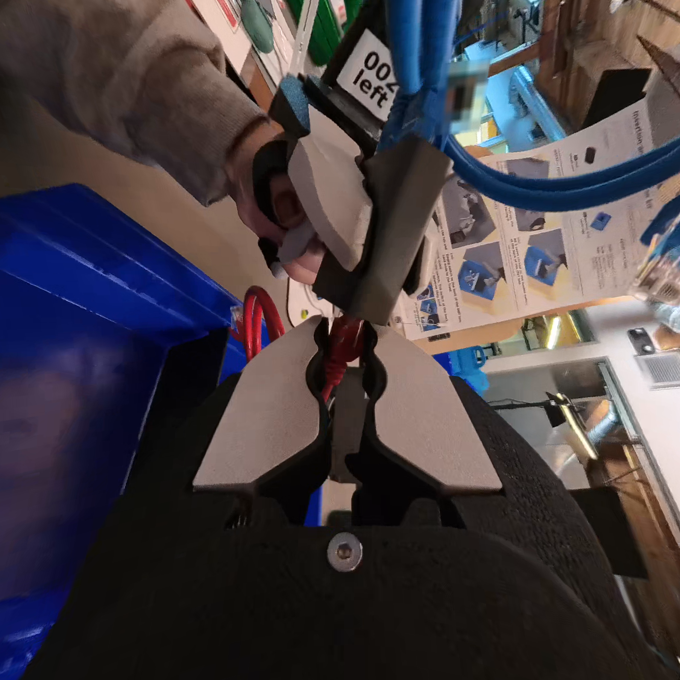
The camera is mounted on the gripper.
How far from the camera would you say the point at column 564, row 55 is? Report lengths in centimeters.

Approximately 445.4 centimeters.

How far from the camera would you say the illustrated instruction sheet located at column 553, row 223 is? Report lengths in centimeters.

Approximately 52.2 centimeters.

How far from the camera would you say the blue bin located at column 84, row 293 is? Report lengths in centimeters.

Approximately 22.8 centimeters.

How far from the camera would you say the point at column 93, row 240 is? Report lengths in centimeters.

Approximately 18.9 centimeters.

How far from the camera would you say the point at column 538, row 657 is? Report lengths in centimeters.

Approximately 3.8 centimeters.

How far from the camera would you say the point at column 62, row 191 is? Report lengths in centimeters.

Approximately 16.2 centimeters.

